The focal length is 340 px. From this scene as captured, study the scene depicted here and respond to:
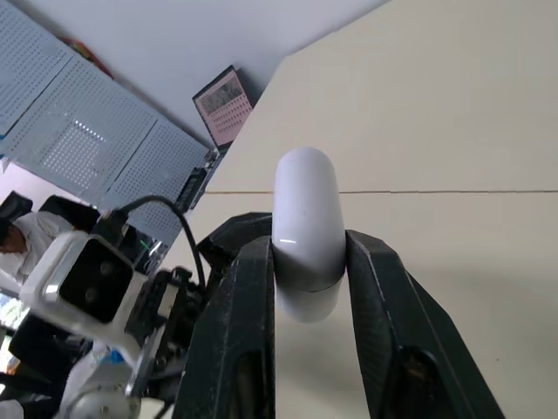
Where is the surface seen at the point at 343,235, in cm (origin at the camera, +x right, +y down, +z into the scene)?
(1.7, 0.7, 9.3)

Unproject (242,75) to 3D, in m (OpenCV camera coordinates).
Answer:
(-0.130, -0.452, 1.137)

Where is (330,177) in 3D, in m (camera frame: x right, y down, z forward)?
(0.015, -0.010, 0.106)

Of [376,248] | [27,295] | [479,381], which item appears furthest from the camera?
[27,295]

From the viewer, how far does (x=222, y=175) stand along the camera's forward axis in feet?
2.439

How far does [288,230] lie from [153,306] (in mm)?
147

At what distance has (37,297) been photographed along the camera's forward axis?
0.170m

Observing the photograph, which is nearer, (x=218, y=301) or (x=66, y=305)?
(x=218, y=301)

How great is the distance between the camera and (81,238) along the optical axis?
0.194m

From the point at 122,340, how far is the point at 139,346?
11mm

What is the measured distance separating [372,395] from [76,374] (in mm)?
233

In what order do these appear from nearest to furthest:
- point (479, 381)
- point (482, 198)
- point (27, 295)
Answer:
point (479, 381) < point (27, 295) < point (482, 198)

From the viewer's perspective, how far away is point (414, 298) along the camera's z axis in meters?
0.067

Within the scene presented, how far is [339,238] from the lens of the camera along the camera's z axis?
0.299ft

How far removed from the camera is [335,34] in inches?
28.40

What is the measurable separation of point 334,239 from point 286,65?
83.9 cm

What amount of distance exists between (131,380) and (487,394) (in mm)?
192

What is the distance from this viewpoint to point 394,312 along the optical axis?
2.53 inches

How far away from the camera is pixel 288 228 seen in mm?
92

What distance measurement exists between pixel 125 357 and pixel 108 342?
15mm

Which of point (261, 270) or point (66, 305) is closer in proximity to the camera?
point (261, 270)

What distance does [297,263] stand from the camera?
0.295 ft

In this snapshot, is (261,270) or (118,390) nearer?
(261,270)
